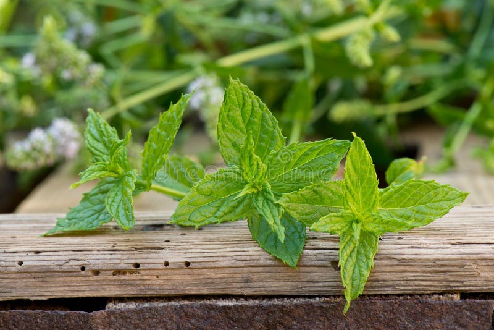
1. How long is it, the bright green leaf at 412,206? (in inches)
1.6 inches
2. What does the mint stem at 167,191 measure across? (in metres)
0.003 metres
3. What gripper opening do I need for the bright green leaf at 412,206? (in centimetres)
1.7 centimetres
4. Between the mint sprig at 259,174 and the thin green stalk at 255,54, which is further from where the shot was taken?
the thin green stalk
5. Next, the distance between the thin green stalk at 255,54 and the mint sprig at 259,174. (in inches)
8.6 inches
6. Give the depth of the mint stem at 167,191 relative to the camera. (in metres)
0.357 metres
